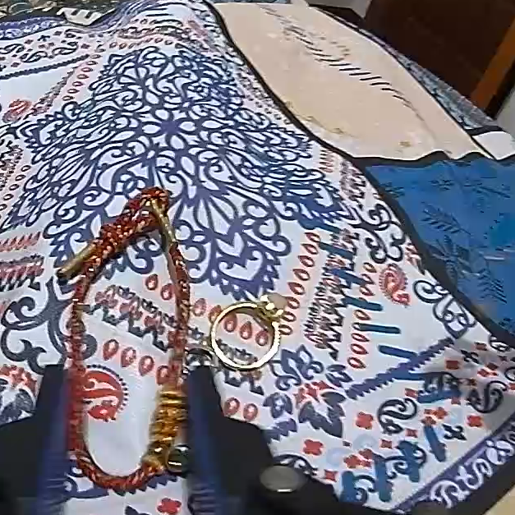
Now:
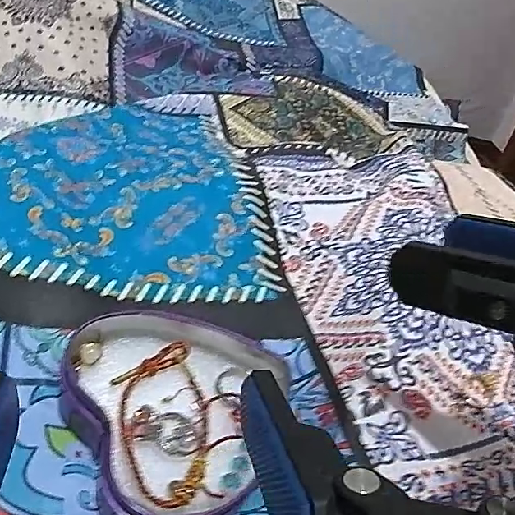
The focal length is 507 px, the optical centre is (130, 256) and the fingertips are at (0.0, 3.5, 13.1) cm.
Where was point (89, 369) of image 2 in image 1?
out of view
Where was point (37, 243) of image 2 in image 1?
out of view
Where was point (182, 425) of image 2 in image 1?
out of view
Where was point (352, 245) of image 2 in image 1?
[49, 117]
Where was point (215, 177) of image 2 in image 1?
out of view
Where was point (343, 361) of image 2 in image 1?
out of view
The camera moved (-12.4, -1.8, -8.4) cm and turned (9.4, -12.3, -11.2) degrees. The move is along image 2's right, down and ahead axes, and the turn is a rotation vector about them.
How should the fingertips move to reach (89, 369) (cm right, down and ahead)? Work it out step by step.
Match in image 1: out of view, so can't triangulate
Depth by eye ≈ 21.9 cm
Right of the camera = (x - centre x) * depth / focal length = (89 - 130) * 21.9 / 507 = -1.8 cm
Down from the camera = (y - centre y) * depth / focal length = (369 - 256) * 21.9 / 507 = 4.9 cm
Offset = (right, down, depth) - fingertips = (-1.8, 4.9, 21.9) - (0.0, 3.5, 13.1) = (-1.8, 1.4, 8.8) cm
Between the fingers? no
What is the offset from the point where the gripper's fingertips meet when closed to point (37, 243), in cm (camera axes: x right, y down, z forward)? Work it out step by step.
Match in image 1: out of view, so can't triangulate
Depth by eye ≈ 27.8 cm
Right of the camera = (x - centre x) * depth / focal length = (37 - 130) * 27.8 / 507 = -5.1 cm
Down from the camera = (y - centre y) * depth / focal length = (243 - 256) * 27.8 / 507 = -0.7 cm
Offset = (right, down, depth) - fingertips = (-5.1, -0.7, 27.8) - (0.0, 3.5, 13.1) = (-5.1, -4.2, 14.7) cm
Between the fingers? no
